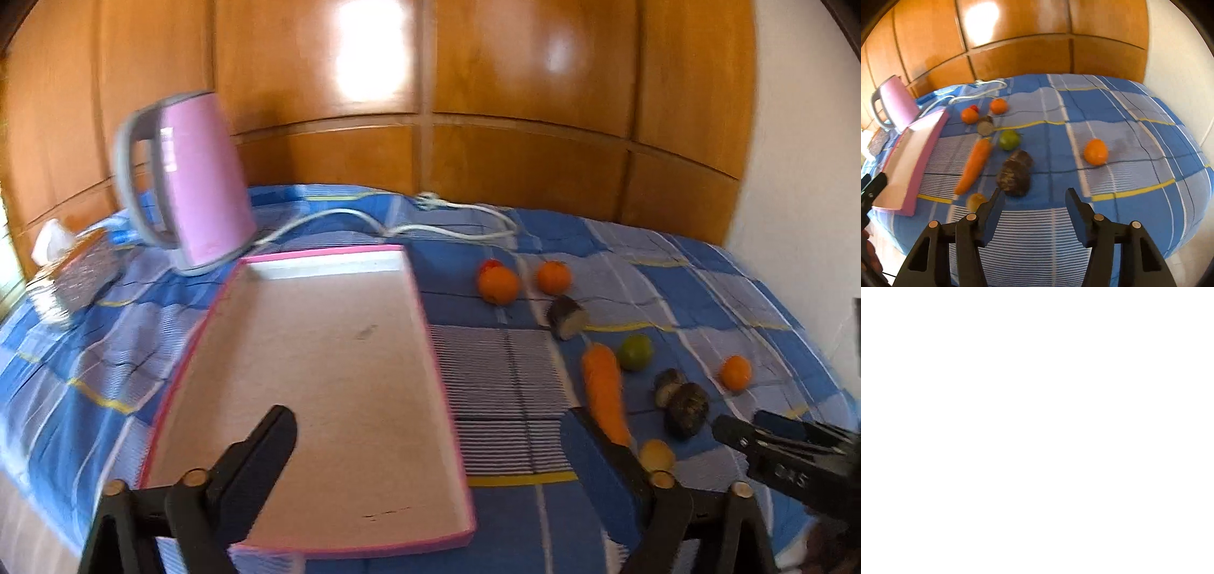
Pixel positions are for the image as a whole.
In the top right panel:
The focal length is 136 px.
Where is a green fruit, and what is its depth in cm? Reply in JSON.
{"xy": [1009, 139], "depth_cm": 19.3}
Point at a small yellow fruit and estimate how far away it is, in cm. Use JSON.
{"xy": [975, 201], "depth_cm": 13.5}
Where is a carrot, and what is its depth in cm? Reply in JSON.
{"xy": [975, 163], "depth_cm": 17.5}
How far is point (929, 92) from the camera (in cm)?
44.8
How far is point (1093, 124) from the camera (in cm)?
22.8
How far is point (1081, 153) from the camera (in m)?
0.19
